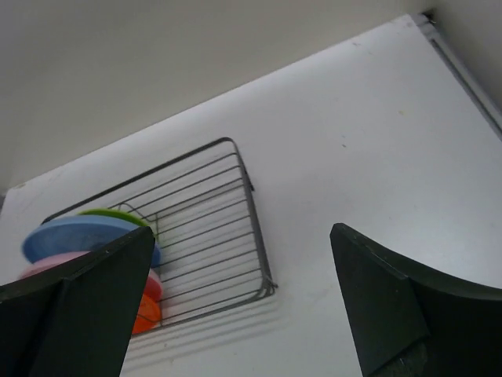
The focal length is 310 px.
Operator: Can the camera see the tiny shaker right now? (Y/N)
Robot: N
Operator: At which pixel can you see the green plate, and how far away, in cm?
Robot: (118, 213), 48 cm
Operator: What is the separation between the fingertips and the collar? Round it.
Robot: not in this picture
